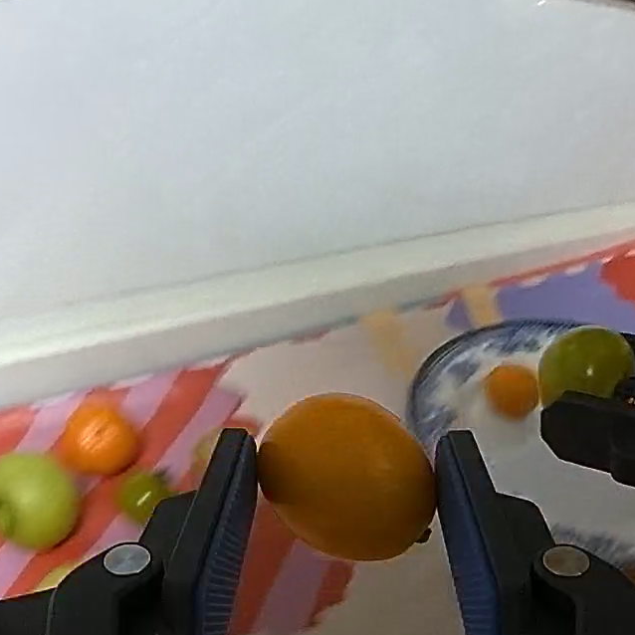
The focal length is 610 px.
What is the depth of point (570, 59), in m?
0.433
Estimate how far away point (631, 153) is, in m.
0.522
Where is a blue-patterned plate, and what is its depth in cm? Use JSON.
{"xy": [631, 529], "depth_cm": 27.7}
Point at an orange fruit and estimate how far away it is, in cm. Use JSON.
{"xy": [343, 475], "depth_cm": 10.9}
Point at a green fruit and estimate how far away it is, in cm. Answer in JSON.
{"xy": [29, 493], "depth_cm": 24.2}
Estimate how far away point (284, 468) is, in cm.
11.3
